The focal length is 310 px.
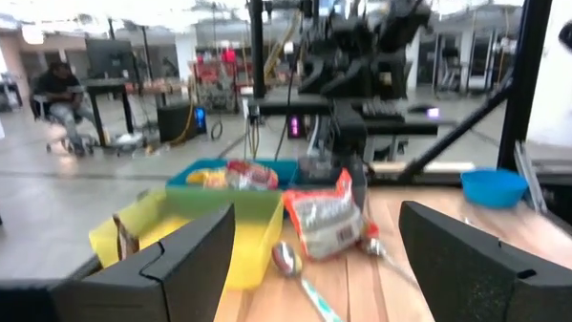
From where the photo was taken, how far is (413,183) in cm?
70.7

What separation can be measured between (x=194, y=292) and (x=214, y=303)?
1.7cm

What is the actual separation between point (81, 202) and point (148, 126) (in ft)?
7.422

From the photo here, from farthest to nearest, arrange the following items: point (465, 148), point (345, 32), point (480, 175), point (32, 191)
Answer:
point (465, 148) → point (32, 191) → point (480, 175) → point (345, 32)

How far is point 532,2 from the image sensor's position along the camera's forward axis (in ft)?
1.863

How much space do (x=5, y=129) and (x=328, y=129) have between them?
6.416 metres

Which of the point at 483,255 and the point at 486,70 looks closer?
the point at 483,255

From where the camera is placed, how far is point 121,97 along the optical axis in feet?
15.476

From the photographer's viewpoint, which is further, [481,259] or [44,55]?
[44,55]

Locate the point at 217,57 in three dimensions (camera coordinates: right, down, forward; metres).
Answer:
(-1.098, -1.648, 4.944)

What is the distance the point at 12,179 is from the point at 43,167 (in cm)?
32.6

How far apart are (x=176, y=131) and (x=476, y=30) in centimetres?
476.1

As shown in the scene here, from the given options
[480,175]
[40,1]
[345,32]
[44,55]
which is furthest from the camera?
[44,55]

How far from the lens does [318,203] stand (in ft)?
1.508

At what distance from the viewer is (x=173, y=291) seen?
0.064 metres

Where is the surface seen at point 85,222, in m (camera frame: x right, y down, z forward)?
(-1.620, 0.493, 2.499)

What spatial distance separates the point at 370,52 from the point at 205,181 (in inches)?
15.85

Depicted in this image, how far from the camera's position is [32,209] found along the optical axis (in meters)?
2.756

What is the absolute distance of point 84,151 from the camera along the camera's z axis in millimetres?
4440

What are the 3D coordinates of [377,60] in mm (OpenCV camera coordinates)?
(127, -139, 426)

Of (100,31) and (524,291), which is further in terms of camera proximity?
(100,31)

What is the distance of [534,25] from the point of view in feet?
1.893

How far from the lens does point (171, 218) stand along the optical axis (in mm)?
603
